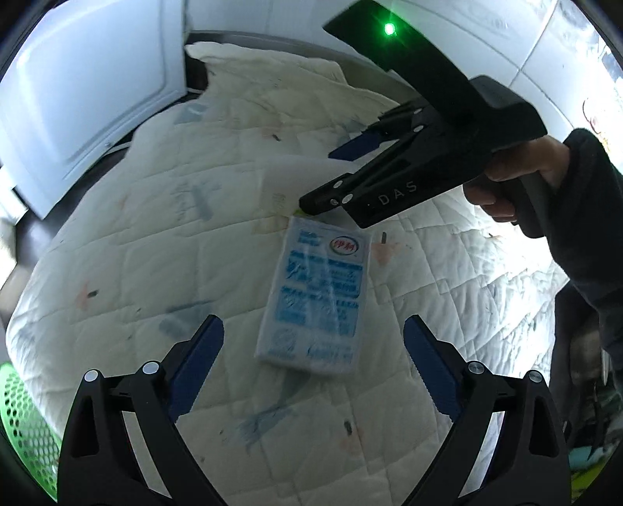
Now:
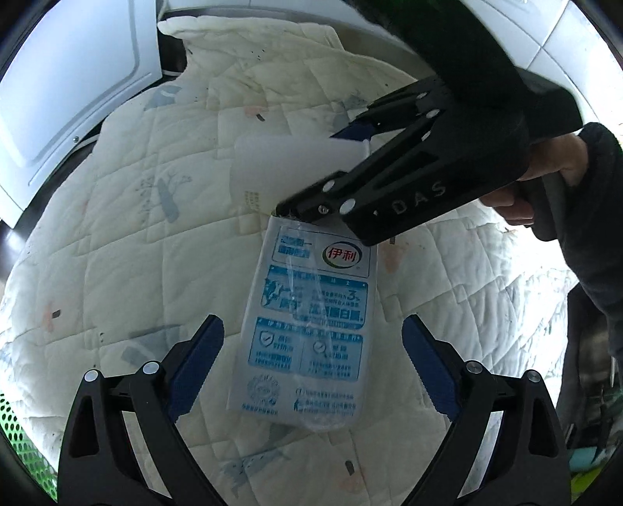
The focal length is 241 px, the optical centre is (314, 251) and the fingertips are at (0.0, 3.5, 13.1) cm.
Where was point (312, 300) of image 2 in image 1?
[322, 276]
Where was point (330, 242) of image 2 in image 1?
[336, 236]
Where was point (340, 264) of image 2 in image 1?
[342, 252]
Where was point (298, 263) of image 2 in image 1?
[312, 250]
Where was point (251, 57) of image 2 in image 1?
[268, 83]
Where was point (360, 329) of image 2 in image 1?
[356, 298]
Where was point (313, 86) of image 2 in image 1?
[320, 112]
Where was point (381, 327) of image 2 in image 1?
[374, 307]
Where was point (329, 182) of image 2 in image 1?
[338, 181]
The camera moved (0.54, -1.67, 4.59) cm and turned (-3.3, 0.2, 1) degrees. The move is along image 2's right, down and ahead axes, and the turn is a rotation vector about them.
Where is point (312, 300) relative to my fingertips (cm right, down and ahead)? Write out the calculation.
Match in image 1: (322, 276)
Lens distortion: small
Without the rotation = (322, 276) rotated by (3.3, -0.2, -1) degrees = (321, 262)
Disparity in y = 262 - 300 = -38 px
Pixels from centre = 262 - 251 = 11 px
Depth = (focal length · move down - pixels from centre · move ahead) / disparity = (241 · (-1.67) - 11 · 4.59) / (-38) = (-402.47 - 50.49) / (-38) = -452.96 / (-38) = 11.9 cm
Right of the camera = (x - centre x) · depth / focal length = (312 - 314) · 11.9 / 241 = -0.1 cm
Down from the camera = (y - centre y) · depth / focal length = (300 - 251) · 11.9 / 241 = 2.4 cm
Offset = (right, down, depth) - fingertips = (-0.1, 2.4, 11.9) - (0.0, 3.5, 13.1) = (-0.1, -1.1, -1.2) cm
If I closed now, would that point be between the fingertips? maybe
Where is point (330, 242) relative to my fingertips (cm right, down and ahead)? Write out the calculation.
Match in image 1: (336, 236)
Lens distortion: small
Without the rotation = (336, 236) rotated by (3.3, -0.2, -1) degrees = (335, 222)
Disparity in y = 222 - 242 = -20 px
Pixels from centre = 222 - 251 = -29 px
Depth = (focal length · move down - pixels from centre · move ahead) / disparity = (241 · (-1.67) - (-29) · 4.59) / (-20) = (-402.47 - (-133.11)) / (-20) = -269.36 / (-20) = 13.5 cm
Right of the camera = (x - centre x) · depth / focal length = (330 - 314) · 13.5 / 241 = 0.9 cm
Down from the camera = (y - centre y) · depth / focal length = (242 - 251) · 13.5 / 241 = -0.5 cm
Offset = (right, down, depth) - fingertips = (0.9, -0.5, 13.5) - (0.0, 3.5, 13.1) = (0.9, -4.0, 0.4) cm
If I closed now, would that point be between the fingertips? no
